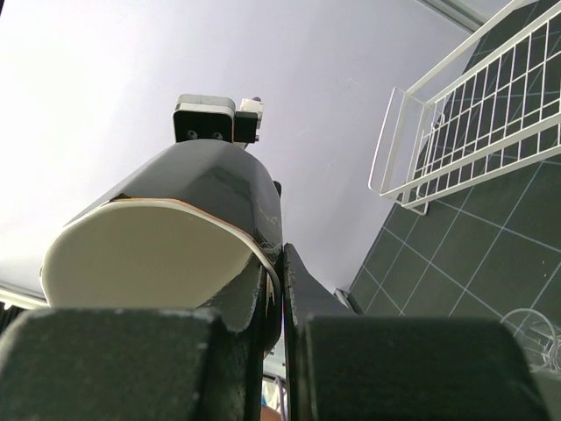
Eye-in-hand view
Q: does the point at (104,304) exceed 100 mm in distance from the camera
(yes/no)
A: yes
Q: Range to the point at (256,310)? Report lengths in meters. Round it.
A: 0.09 m or so.
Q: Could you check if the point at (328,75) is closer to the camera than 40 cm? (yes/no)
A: no
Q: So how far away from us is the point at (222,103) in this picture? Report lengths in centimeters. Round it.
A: Around 25 cm.
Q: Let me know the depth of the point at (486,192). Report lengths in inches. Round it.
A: Depth: 22 in.
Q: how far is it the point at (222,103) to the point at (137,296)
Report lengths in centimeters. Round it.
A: Close to 15 cm.
